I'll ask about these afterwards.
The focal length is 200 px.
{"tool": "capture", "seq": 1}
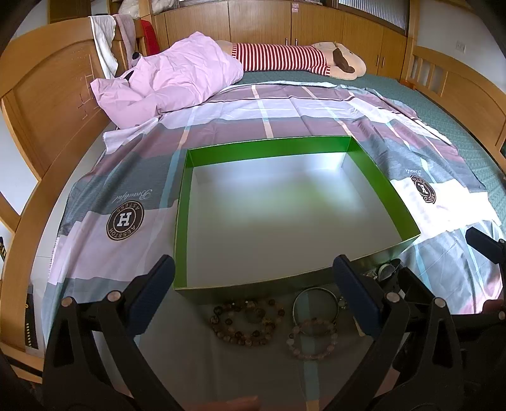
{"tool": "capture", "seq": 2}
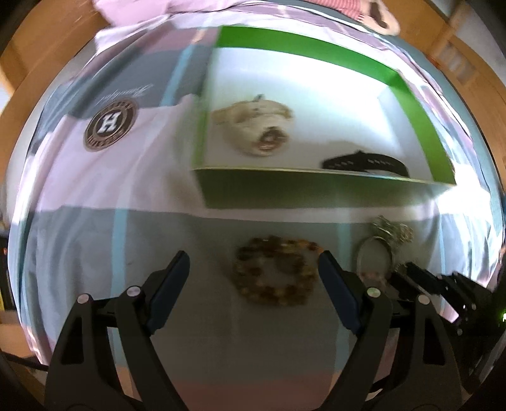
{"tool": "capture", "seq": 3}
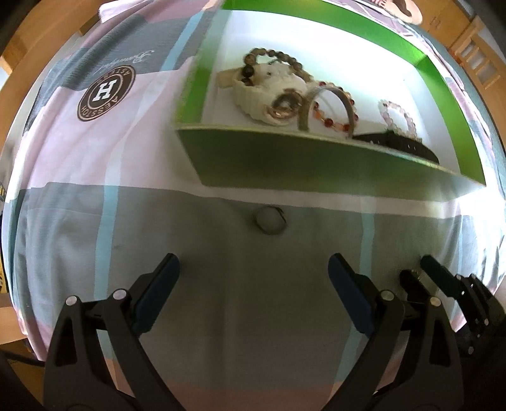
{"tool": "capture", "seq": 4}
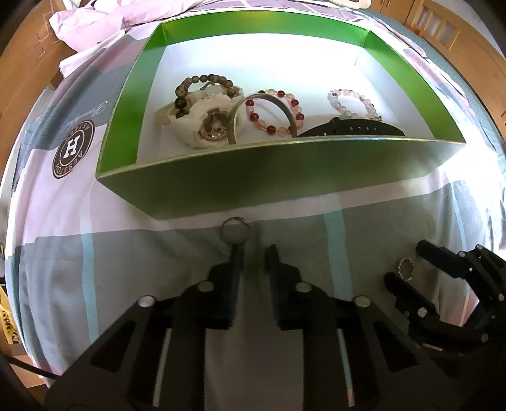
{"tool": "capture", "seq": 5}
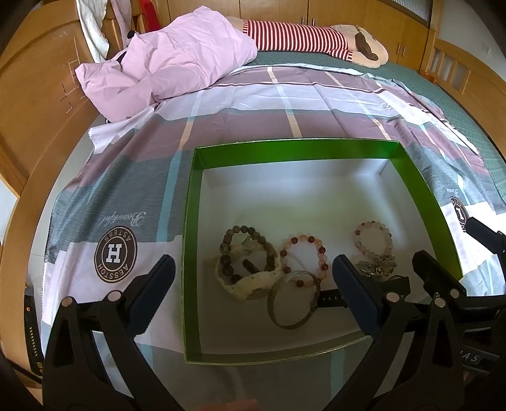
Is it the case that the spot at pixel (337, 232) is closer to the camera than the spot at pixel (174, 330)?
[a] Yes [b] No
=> [b] No
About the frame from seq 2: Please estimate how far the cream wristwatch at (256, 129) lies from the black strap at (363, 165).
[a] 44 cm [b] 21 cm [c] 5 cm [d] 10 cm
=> [d] 10 cm
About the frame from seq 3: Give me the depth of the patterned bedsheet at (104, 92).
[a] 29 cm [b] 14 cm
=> [b] 14 cm
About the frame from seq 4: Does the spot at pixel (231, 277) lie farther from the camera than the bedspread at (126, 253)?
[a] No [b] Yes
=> [a] No
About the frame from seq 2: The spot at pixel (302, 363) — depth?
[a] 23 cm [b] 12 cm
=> [b] 12 cm
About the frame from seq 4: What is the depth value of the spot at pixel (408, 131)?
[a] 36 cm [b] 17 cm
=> [b] 17 cm
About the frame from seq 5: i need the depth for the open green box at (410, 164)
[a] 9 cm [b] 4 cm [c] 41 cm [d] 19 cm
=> [d] 19 cm
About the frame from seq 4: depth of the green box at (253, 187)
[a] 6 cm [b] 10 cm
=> [b] 10 cm
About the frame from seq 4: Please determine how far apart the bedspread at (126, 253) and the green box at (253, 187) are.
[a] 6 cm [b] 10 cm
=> [b] 10 cm
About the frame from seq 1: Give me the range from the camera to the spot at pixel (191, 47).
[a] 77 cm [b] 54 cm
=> [b] 54 cm
